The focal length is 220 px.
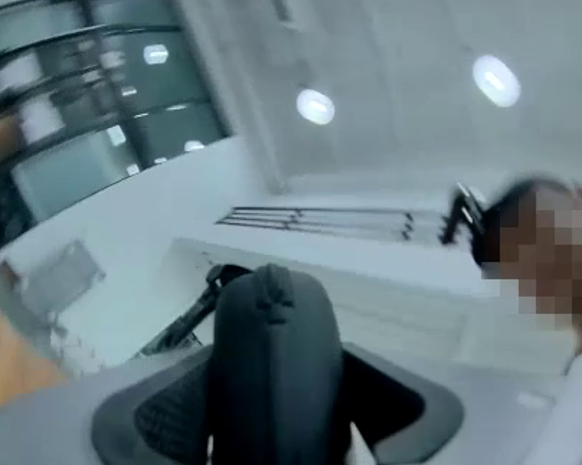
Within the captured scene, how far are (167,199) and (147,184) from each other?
1.181 ft

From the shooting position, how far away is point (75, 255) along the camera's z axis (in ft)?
6.145

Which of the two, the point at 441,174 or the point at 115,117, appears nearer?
the point at 115,117

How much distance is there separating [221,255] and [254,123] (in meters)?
2.732

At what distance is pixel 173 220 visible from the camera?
296.9cm

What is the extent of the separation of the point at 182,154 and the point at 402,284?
366.9 cm

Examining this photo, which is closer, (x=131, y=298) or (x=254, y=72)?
(x=131, y=298)

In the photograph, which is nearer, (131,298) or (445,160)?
(131,298)

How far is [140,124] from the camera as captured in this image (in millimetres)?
2696

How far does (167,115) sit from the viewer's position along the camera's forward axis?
10.036 ft

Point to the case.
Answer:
(271,409)

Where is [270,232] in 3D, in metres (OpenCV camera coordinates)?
(-0.232, -0.001, 2.423)

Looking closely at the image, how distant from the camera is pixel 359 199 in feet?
10.820

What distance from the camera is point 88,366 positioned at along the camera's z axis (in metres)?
1.779

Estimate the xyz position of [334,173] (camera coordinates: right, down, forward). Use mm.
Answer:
(874, -1168, 4210)

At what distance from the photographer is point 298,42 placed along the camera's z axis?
123.37 inches

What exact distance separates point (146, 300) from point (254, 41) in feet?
15.965

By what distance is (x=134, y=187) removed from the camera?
2.495 metres
